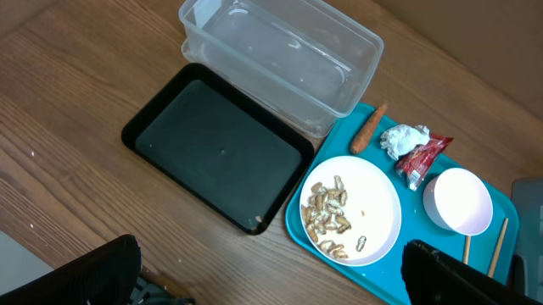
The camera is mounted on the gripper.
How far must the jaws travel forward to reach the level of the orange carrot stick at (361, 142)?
About 0.393m.
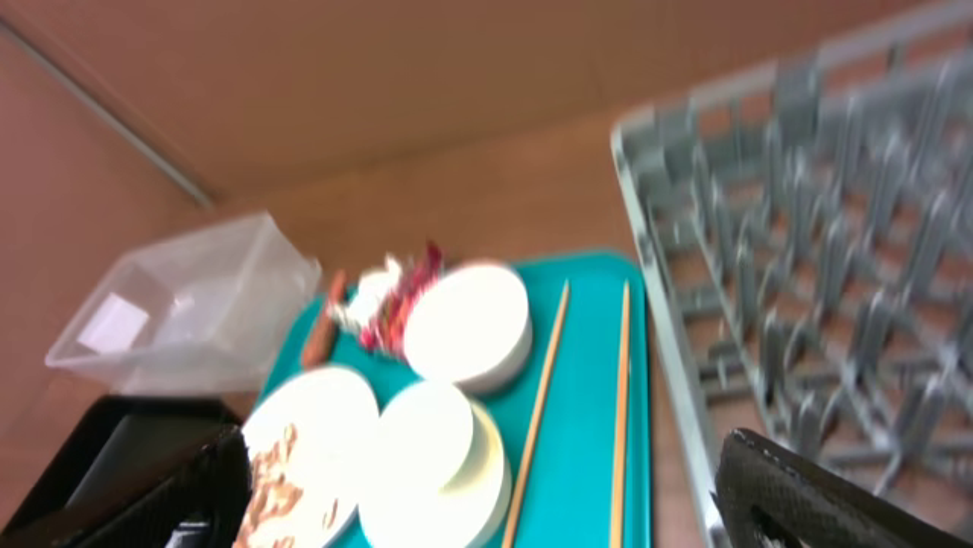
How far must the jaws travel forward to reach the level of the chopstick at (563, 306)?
About 0.329m.
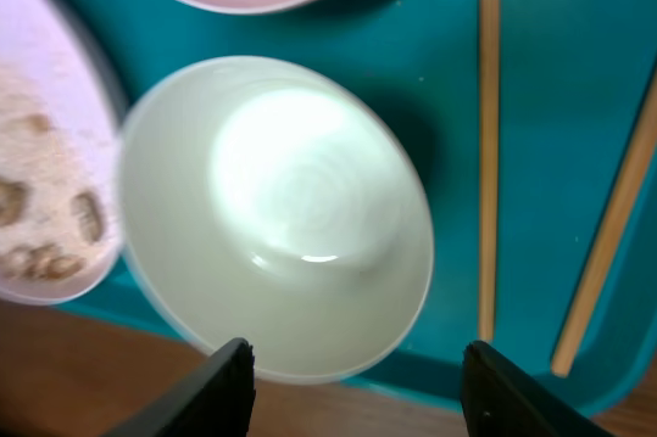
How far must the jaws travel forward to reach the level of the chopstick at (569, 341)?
About 0.058m.
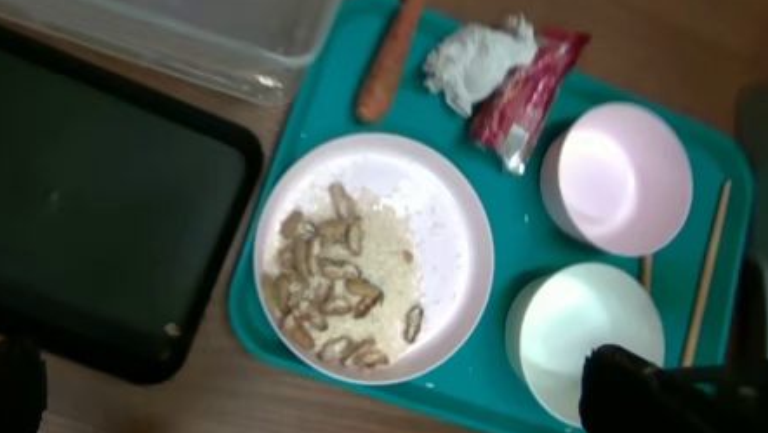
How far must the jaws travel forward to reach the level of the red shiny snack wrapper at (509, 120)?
About 0.354m.
